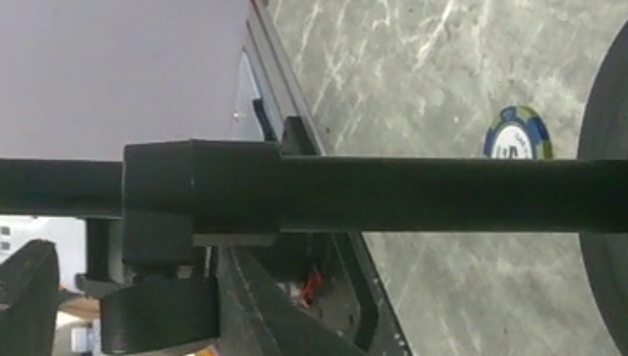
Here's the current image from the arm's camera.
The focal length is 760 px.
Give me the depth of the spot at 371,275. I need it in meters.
That's 0.436 m.

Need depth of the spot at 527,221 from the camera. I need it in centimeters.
17.7 cm or so.

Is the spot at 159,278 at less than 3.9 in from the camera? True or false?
false

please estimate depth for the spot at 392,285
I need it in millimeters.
412 mm from the camera.

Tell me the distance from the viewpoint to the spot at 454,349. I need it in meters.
Its depth is about 0.345 m.

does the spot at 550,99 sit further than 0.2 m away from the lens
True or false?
true

